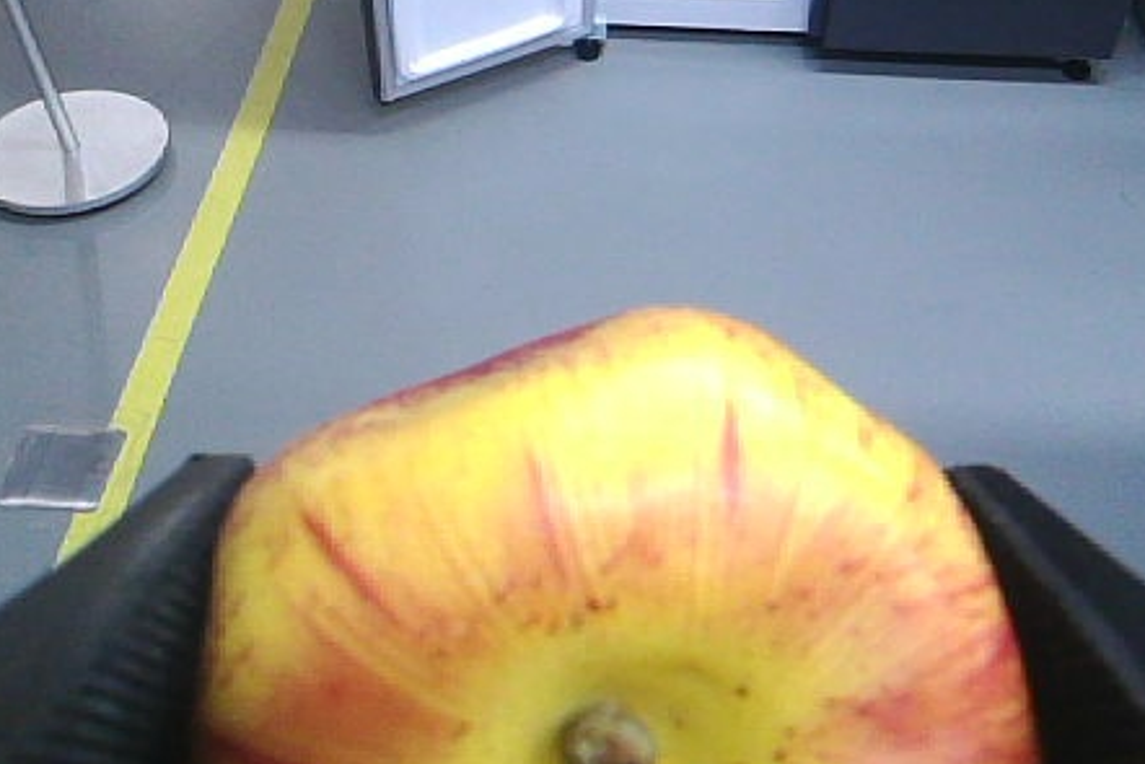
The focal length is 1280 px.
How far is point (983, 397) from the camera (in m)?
1.603
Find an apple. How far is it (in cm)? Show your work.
Location: (610, 612)
Opposite edges: (213, 602), (1003, 602)
Size in the image = 1003 - 213 = 790 px
Physical size ≈ 6.0 cm
Depth = focal length × physical size / size in the image = 1280 × 6.0 / 790 = 9.7 cm
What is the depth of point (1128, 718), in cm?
8.0
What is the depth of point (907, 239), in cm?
181.5
